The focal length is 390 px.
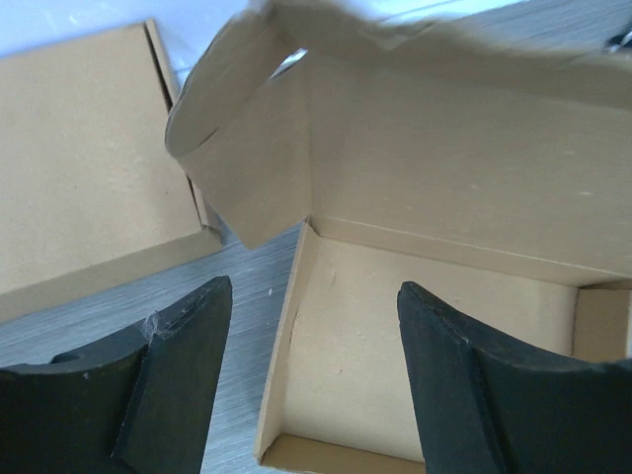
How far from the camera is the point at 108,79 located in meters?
0.30

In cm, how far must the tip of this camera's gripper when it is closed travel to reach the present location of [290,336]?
20.8

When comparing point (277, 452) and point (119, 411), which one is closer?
point (119, 411)

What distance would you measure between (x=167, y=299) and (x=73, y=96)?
0.597 ft

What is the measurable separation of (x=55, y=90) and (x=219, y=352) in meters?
0.28

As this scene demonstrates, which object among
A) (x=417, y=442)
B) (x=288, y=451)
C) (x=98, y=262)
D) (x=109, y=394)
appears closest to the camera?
(x=109, y=394)

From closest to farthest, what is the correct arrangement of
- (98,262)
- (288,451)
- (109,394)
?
(109,394)
(98,262)
(288,451)

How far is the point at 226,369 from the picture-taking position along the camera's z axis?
34.1cm

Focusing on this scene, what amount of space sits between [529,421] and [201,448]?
0.09 m

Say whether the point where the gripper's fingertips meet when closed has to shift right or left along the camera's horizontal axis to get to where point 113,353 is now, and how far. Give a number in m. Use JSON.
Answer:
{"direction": "left", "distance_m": 0.039}

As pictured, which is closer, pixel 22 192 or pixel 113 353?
pixel 113 353

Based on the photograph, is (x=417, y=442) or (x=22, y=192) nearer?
(x=22, y=192)

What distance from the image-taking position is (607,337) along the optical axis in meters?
0.30

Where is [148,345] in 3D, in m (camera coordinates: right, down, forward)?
(-0.037, 0.023, 0.084)

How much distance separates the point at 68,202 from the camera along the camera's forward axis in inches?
11.45

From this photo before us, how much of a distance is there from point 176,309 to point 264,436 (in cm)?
21.2

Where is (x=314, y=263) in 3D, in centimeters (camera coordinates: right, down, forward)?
(-0.2, 2.2, 35.6)

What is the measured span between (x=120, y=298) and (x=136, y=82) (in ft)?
0.61

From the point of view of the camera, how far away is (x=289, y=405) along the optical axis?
34.1cm

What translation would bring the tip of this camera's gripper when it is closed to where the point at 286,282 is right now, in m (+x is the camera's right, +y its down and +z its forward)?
(-0.025, 0.023, 0.204)

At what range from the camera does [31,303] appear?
313 mm

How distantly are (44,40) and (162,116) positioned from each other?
4.41 inches

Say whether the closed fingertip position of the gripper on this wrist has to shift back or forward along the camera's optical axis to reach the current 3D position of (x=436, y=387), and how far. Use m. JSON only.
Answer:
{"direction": "back", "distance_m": 0.048}

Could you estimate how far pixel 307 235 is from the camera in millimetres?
317

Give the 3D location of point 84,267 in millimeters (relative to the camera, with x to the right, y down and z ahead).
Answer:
(-173, 21, 285)

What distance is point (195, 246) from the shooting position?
31.8 centimetres

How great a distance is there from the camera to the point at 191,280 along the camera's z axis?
1.145ft
